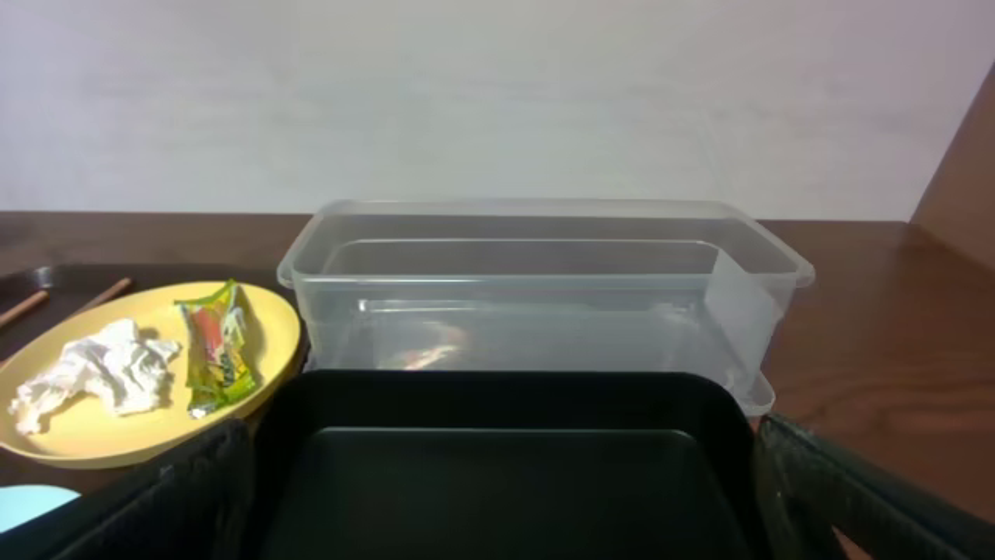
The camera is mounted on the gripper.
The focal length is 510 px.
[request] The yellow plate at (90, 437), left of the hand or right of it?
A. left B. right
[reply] A
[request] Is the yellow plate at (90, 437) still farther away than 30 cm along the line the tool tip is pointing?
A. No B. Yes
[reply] A
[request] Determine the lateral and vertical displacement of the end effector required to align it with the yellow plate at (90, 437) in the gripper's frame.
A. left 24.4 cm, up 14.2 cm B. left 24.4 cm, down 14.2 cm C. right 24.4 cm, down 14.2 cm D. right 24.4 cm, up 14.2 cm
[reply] B
